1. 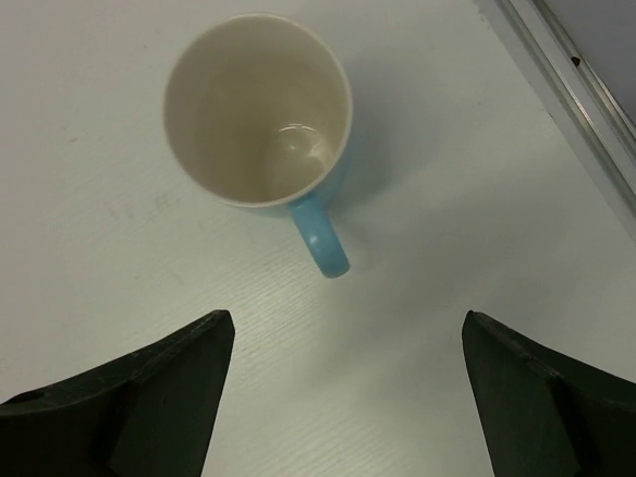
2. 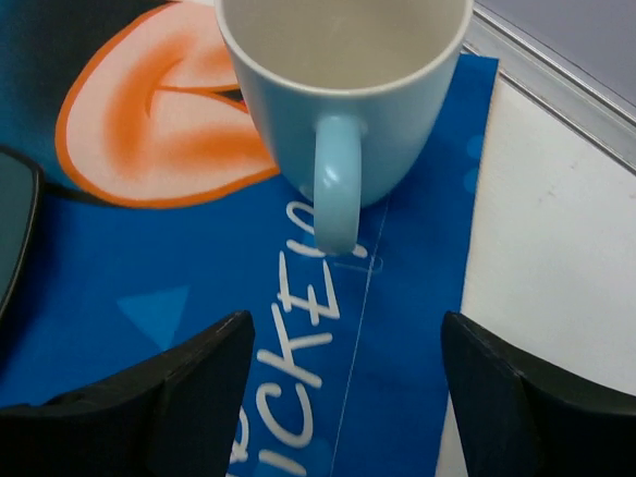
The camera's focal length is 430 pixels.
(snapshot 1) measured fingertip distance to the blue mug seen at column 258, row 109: 0.15 m
